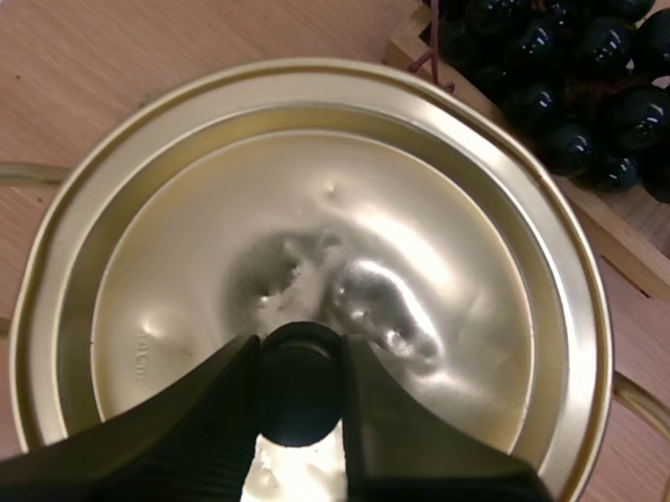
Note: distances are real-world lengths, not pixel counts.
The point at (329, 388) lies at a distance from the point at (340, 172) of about 60 millimetres.
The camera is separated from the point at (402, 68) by 187 millimetres.
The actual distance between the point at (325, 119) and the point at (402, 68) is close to 76 millimetres.
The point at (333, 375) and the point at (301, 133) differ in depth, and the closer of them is the point at (333, 375).
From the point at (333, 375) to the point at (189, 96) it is 86 millimetres.
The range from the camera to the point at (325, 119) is 129 millimetres.
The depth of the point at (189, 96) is 127 millimetres.
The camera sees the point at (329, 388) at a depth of 109 millimetres.
